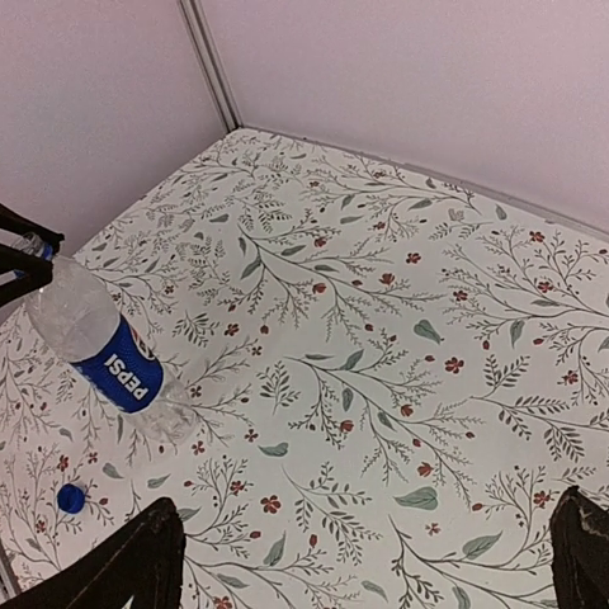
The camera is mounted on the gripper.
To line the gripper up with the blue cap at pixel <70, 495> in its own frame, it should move 30 centimeters left and 24 centimeters down.
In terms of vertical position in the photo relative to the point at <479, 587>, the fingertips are further up.
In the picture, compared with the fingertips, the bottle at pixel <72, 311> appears higher.
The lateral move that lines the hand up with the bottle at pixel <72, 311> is 20 centimeters left.
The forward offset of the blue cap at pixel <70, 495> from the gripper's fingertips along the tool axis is 17 centimeters.
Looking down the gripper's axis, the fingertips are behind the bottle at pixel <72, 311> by 16 centimeters.
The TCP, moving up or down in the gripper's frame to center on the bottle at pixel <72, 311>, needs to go 3 centimeters down.
